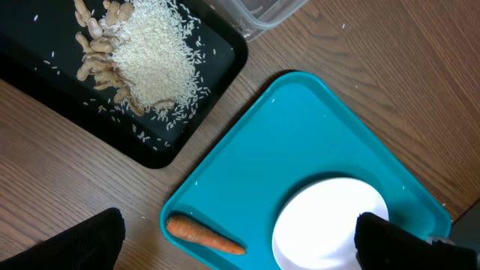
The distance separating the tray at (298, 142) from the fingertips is 26 cm.
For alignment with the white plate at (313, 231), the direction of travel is right.
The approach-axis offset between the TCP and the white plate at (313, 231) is 21 cm.
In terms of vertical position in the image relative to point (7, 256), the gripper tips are further up.
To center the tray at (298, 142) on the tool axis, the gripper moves 8 cm to the right and 9 cm down.
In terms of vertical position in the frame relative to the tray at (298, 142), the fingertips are further down.
